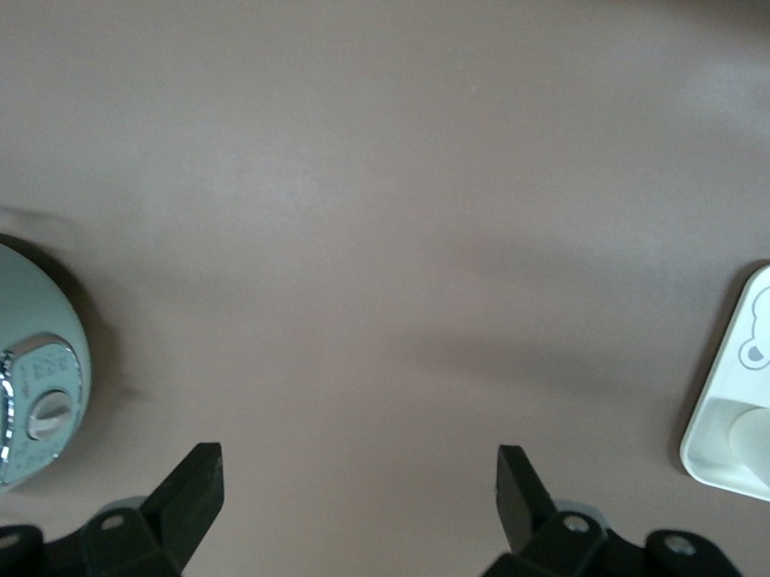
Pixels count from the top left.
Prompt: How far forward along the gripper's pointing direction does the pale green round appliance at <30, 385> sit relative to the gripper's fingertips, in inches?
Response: 7.5 in

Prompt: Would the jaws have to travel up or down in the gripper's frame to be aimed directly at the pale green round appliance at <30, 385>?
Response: down

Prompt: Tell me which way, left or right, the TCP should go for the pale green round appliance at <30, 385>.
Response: left

